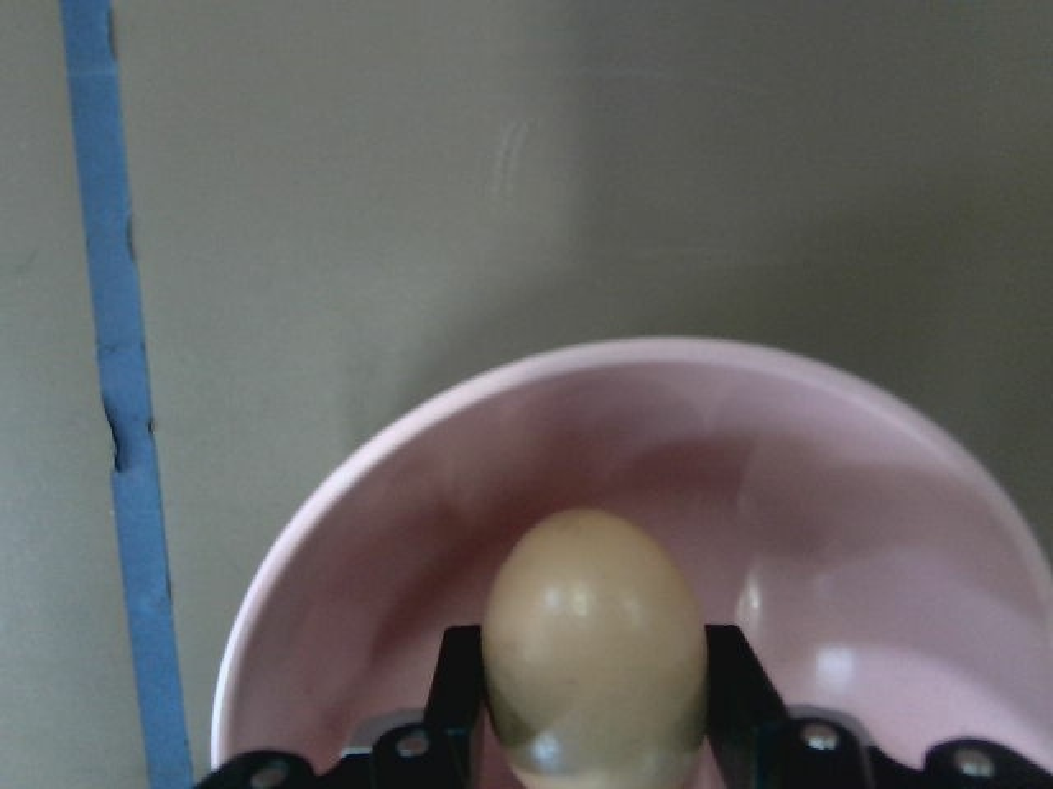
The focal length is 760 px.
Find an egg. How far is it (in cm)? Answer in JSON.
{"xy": [594, 645], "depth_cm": 13.1}
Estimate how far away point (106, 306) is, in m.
0.157
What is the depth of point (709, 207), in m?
0.157
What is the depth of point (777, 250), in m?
0.159
